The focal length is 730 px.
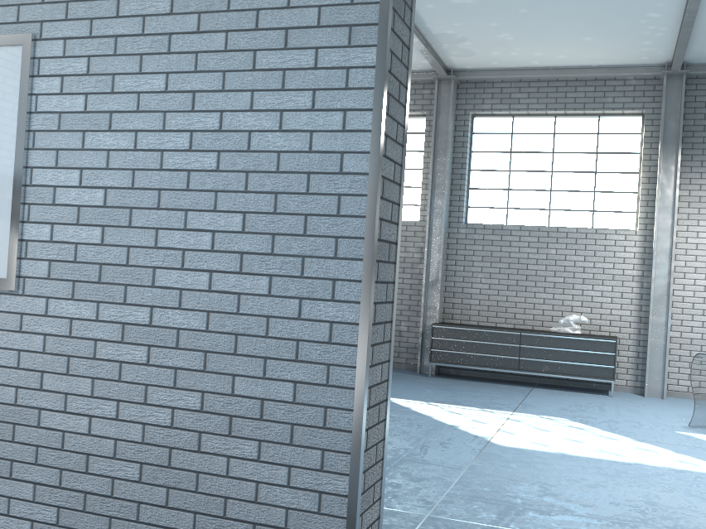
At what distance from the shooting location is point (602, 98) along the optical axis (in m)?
9.16

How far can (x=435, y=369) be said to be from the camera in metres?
9.49

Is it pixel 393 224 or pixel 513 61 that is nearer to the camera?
pixel 393 224

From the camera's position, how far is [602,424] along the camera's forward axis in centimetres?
674

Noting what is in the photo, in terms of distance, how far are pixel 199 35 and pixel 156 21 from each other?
7.7 inches

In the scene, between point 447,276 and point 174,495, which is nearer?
point 174,495

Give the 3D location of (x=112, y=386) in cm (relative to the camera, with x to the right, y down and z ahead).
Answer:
(-90, 45, 277)

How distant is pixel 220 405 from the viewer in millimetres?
2615

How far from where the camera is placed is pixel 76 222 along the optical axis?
2.85 m

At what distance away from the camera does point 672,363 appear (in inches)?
346

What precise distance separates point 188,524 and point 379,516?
0.69 metres

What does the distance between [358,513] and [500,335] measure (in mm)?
6791

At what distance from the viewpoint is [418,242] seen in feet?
32.5

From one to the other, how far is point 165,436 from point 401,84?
1.53 meters

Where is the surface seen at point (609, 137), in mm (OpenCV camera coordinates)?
(3285, -1635, 9311)

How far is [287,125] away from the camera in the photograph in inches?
101

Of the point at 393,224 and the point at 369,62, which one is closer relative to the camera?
the point at 369,62

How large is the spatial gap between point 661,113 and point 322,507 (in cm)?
776

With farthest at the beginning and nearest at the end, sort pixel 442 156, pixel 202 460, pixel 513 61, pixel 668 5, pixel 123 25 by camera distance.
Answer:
pixel 442 156, pixel 513 61, pixel 668 5, pixel 123 25, pixel 202 460

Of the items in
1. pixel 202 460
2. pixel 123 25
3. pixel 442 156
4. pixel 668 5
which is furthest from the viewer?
pixel 442 156

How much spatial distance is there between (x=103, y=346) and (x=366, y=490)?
1122mm

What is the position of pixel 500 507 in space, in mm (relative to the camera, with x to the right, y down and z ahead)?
(823, 1359, 4076)

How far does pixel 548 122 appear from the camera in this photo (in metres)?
9.58
